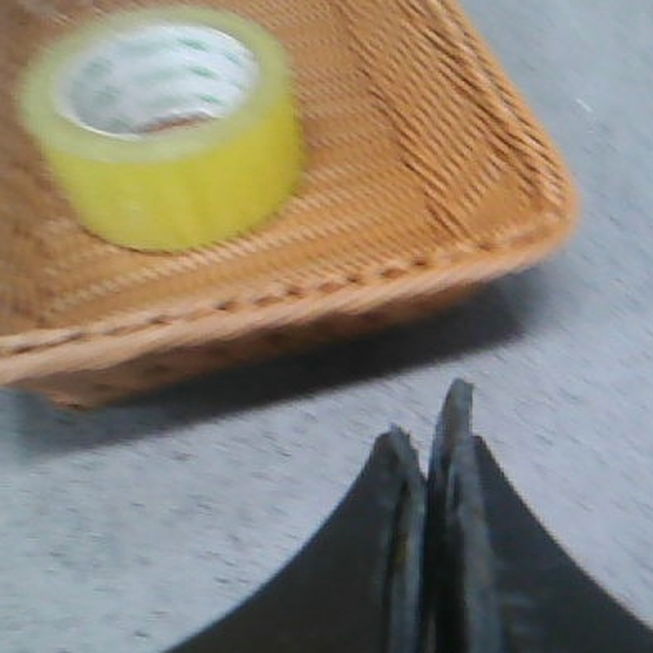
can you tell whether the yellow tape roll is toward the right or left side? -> left
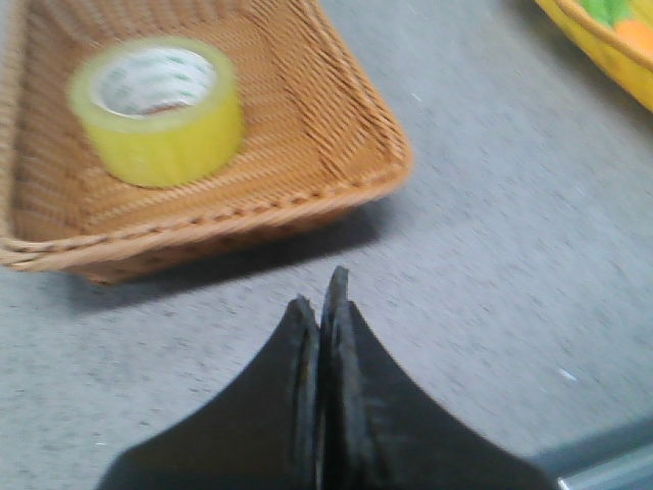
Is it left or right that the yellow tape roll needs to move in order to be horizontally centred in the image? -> right
